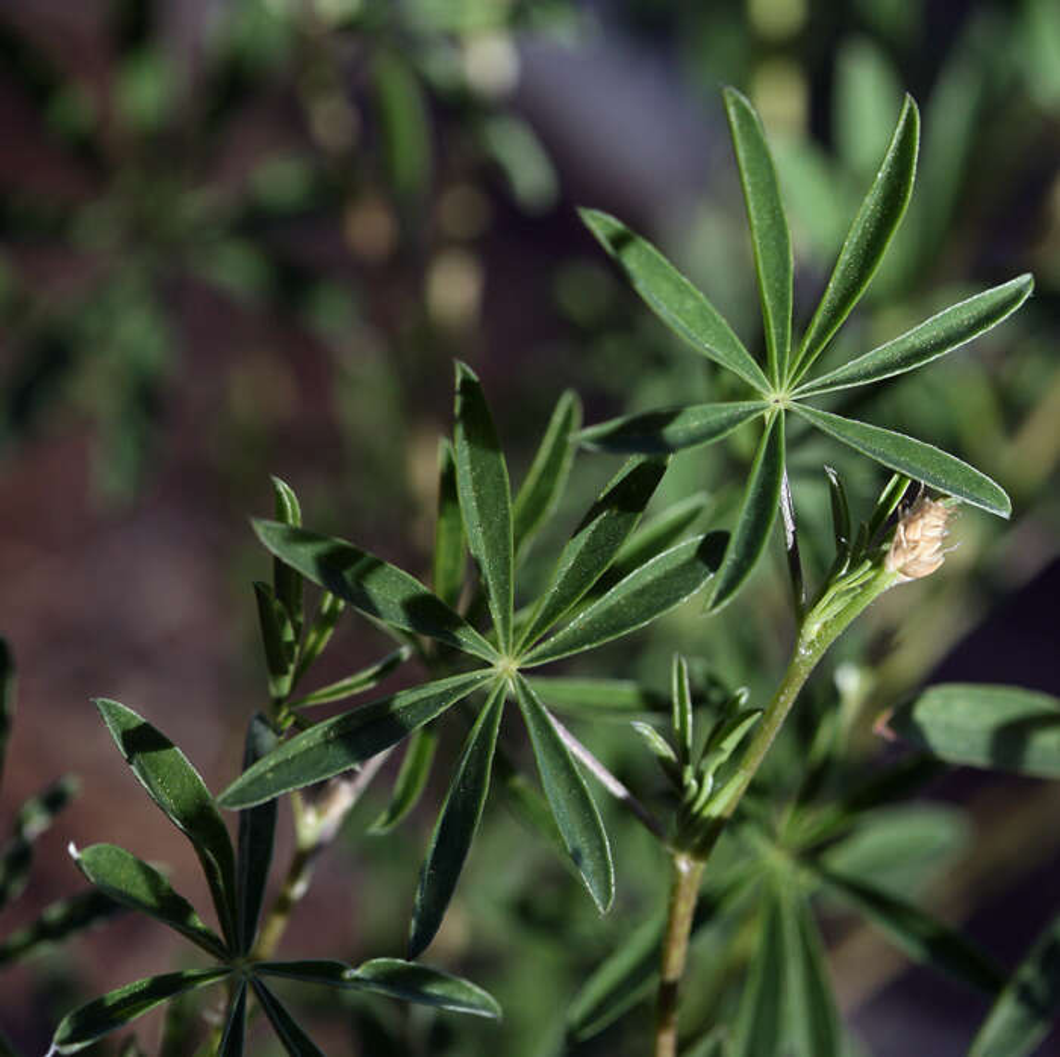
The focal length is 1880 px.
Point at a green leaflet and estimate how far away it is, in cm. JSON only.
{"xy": [763, 227], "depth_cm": 16.5}
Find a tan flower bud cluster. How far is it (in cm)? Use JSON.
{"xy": [919, 539], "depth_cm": 15.0}
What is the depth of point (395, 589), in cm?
16.5
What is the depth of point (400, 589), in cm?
16.5
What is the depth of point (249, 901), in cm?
17.2
